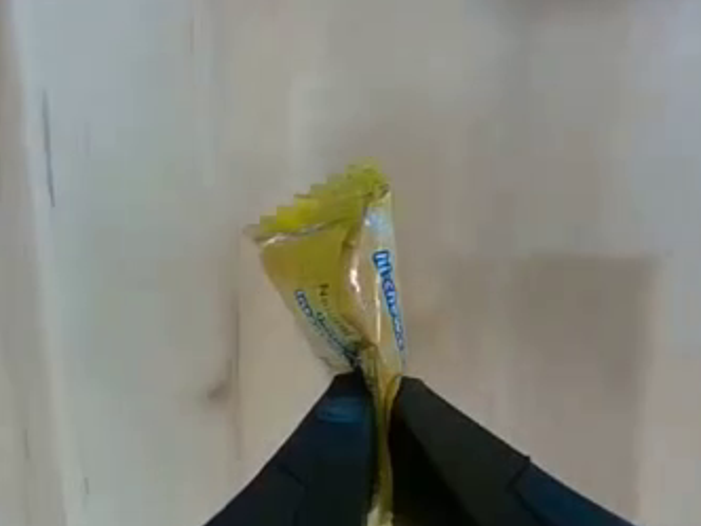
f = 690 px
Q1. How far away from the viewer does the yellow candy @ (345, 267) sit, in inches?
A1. I'd say 3.9 inches.

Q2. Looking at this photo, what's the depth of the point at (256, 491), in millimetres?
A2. The depth is 67 millimetres.

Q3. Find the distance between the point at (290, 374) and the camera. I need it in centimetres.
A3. The point at (290, 374) sits about 15.2 centimetres away.

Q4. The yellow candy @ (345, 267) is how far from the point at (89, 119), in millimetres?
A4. It comes to 81 millimetres.

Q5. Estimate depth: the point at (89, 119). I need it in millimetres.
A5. It's roughly 148 millimetres from the lens.

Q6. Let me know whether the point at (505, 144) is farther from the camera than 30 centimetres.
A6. No

